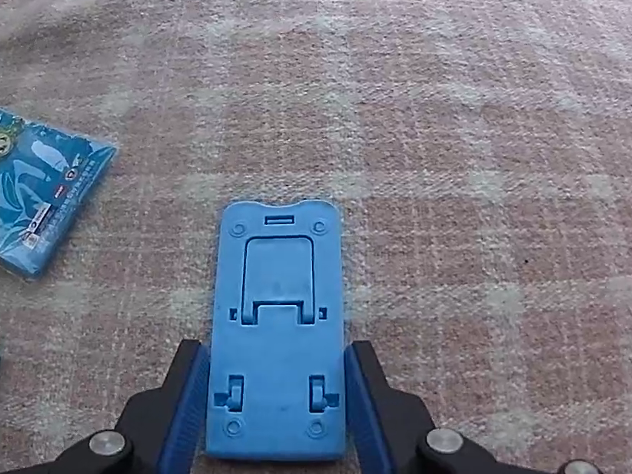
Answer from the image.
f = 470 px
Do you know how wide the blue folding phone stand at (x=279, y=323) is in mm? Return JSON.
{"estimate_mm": 35}

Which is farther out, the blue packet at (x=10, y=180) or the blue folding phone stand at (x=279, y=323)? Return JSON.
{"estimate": "blue packet"}

